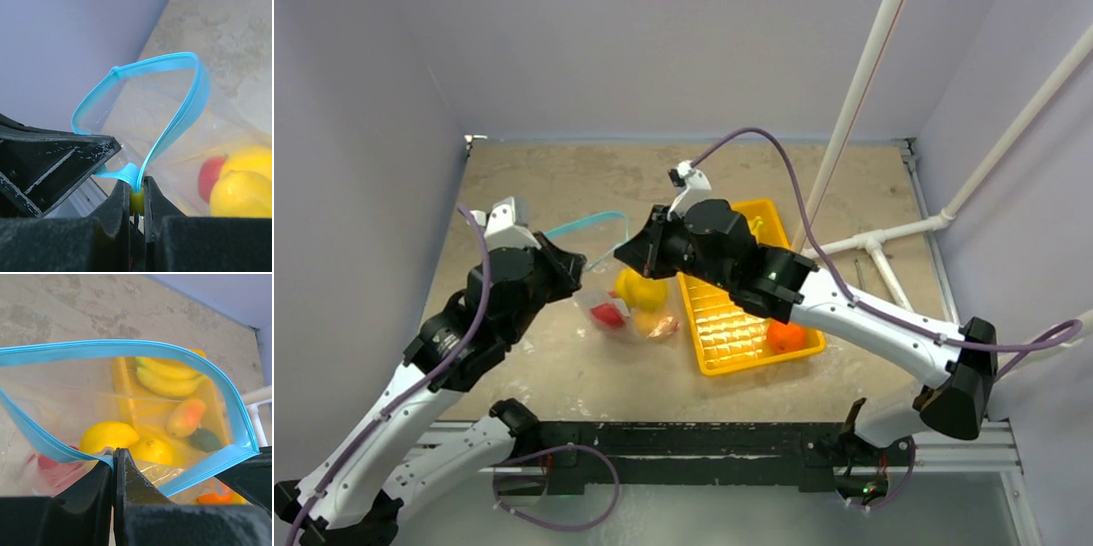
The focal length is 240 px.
the surface at [231, 468] vs the surface at [239, 387] farther: The surface at [239, 387]
the surface at [97, 291] vs the surface at [225, 367] farther: The surface at [225, 367]
the surface at [19, 323] vs the surface at [223, 292] farther: The surface at [223, 292]
distance camera to the surface at [74, 292]: 51 cm
distance from the surface at [223, 292] to the surface at [239, 387]: 30 cm
